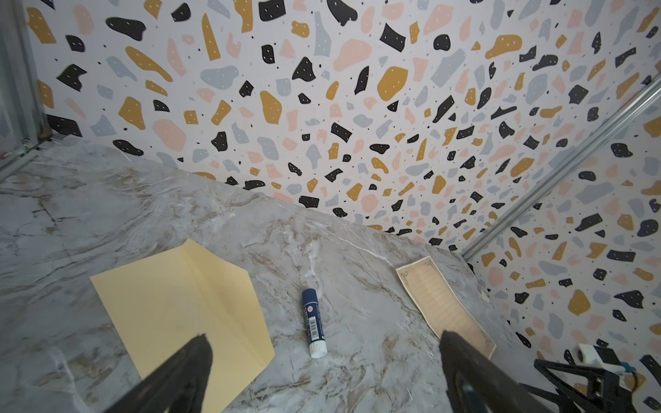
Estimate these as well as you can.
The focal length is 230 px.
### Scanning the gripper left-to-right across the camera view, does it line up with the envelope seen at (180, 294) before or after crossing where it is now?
Before

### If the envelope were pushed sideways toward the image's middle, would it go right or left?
Right

